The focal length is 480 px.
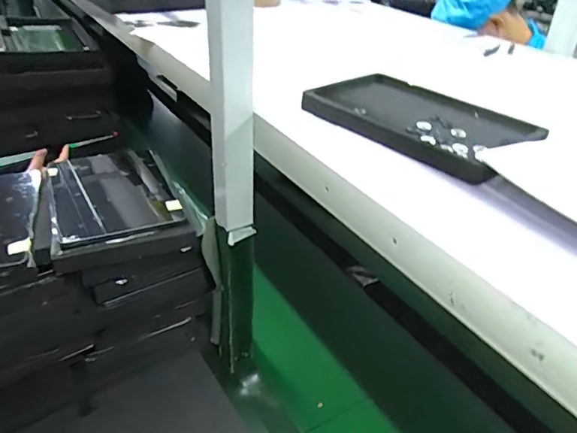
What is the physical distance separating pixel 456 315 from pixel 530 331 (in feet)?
0.20

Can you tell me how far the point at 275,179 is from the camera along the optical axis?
1144mm

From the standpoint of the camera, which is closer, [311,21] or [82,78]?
[311,21]

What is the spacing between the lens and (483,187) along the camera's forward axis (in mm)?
462

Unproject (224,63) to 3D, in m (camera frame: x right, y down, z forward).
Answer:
(-0.072, -0.171, 0.538)

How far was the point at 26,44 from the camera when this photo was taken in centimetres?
166.2

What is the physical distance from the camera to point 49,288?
0.64 meters

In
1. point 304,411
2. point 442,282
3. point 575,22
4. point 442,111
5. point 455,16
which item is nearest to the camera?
point 442,282

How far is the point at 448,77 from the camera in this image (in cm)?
103.0

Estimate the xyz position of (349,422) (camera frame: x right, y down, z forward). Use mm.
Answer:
(98, 328, 770)

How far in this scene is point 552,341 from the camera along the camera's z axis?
0.31m

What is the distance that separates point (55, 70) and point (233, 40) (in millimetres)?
1136

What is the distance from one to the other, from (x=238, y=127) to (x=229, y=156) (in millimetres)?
42

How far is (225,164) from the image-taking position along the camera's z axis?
615 mm

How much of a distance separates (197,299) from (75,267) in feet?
0.75

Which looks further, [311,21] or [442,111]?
[311,21]

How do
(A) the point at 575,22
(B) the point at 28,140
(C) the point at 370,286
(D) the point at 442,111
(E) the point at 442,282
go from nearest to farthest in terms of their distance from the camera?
(E) the point at 442,282 < (D) the point at 442,111 < (A) the point at 575,22 < (C) the point at 370,286 < (B) the point at 28,140

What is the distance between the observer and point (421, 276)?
1.301ft

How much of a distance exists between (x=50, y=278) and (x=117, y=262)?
8.5 centimetres

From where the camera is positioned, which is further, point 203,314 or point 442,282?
point 203,314

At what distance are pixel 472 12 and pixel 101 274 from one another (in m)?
1.25

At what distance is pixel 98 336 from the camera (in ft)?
2.30

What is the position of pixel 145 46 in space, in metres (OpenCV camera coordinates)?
(-0.277, -0.329, 0.931)
